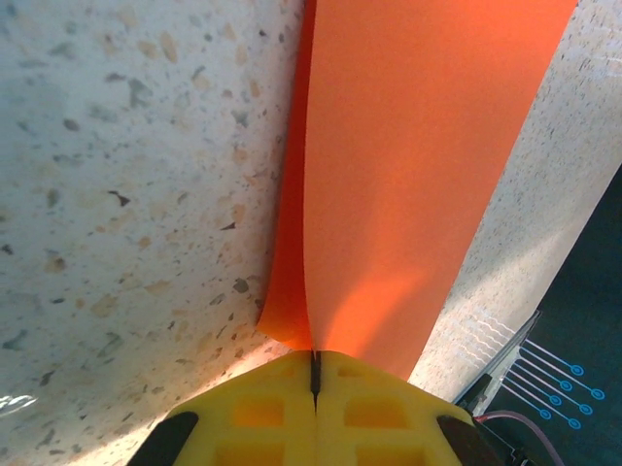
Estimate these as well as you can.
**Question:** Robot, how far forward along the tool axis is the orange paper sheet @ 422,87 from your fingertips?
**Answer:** 0.030 m

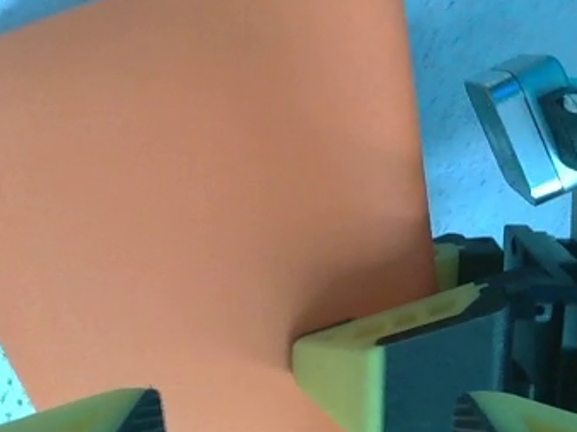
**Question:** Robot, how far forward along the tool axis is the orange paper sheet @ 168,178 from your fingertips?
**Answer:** 0.108 m

